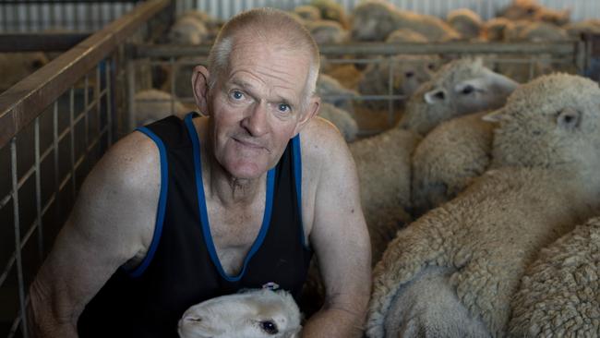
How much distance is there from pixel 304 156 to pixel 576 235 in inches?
31.0

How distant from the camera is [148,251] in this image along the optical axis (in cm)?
218

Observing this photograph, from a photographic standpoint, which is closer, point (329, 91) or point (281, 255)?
point (281, 255)

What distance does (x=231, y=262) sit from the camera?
2271 mm

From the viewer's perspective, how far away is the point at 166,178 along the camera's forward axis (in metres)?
2.11

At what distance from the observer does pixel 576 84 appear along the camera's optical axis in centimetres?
318

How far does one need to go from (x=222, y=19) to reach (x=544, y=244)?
30.3ft

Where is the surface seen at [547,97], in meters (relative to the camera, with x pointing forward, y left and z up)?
(3.18, -0.97, 0.28)

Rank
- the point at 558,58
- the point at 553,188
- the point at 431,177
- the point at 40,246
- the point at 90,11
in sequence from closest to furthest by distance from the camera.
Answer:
the point at 40,246 < the point at 553,188 < the point at 431,177 < the point at 558,58 < the point at 90,11

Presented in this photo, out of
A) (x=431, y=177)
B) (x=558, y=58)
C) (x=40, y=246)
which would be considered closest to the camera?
(x=40, y=246)

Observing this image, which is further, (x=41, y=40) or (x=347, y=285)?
(x=41, y=40)

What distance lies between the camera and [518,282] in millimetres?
2275

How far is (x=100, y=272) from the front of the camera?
2.13 m

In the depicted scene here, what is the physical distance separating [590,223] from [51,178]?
2.83 metres

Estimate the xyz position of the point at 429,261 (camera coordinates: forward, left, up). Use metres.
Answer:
(2.40, -0.39, -0.28)

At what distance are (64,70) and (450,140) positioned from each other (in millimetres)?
1884

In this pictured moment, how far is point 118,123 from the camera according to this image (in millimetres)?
4004

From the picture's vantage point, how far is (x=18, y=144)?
3502mm

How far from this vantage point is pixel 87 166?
3.43 m

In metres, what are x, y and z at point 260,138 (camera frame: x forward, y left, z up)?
(1.91, 0.09, 0.07)

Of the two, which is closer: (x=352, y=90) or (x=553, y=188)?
(x=553, y=188)

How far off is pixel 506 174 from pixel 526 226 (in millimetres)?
518

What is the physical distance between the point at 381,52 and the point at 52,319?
2547 mm
